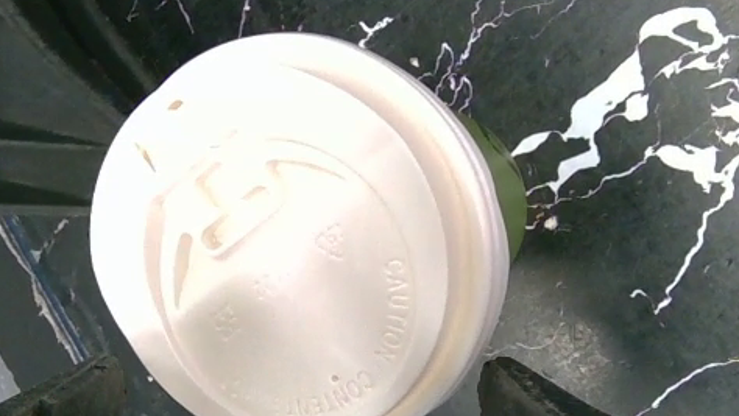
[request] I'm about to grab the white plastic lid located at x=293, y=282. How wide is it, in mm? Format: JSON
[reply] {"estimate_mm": 87}
